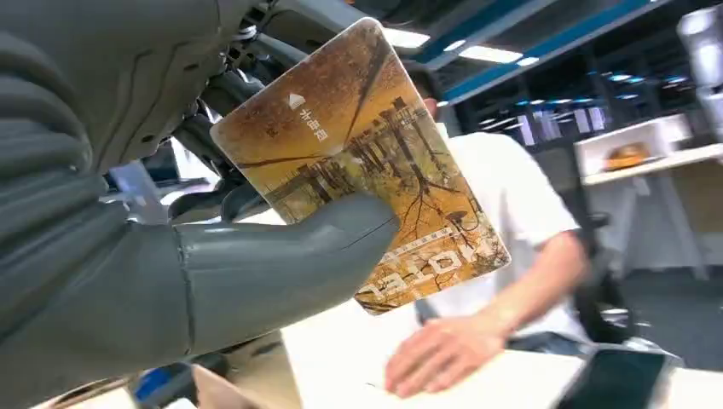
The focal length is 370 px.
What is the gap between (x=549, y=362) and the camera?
0.40 metres

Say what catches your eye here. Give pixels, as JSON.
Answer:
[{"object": "card", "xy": [367, 162]}]
